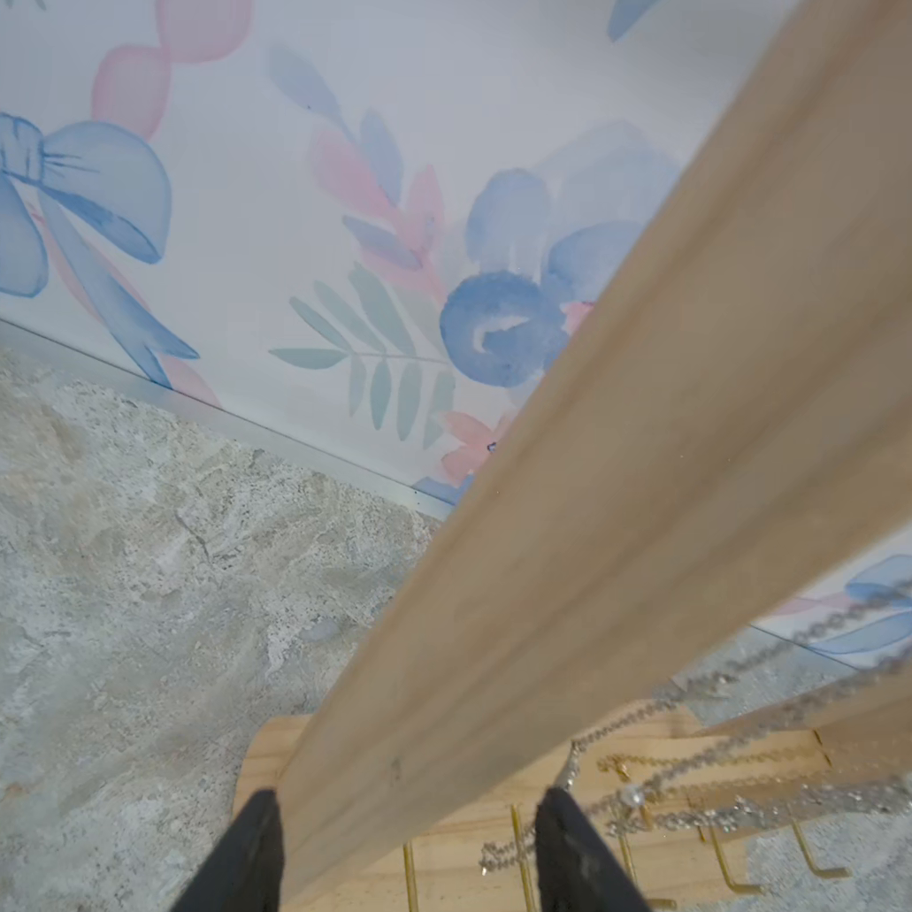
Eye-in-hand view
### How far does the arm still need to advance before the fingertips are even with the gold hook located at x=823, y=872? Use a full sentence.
Depth-wise, along the approach, the gold hook located at x=823, y=872 lies in front of the fingers by 12.9 cm.

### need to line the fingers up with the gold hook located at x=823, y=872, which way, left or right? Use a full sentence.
Relative to the gripper, the gold hook located at x=823, y=872 is on the right.

